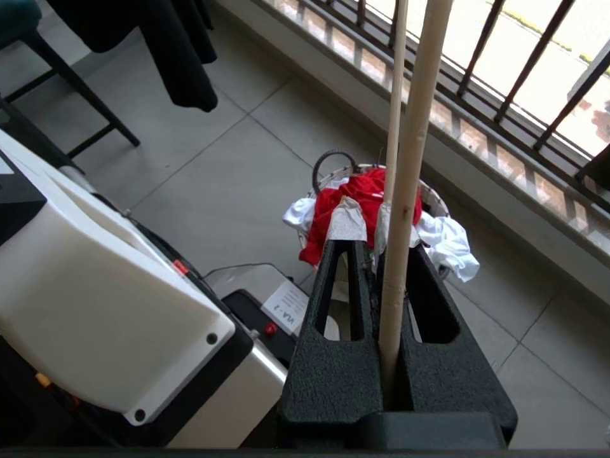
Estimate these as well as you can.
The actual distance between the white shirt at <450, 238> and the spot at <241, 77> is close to 108.2 cm.
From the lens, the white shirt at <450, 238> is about 92.3 cm away.
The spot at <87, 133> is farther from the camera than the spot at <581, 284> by 41.5 cm.
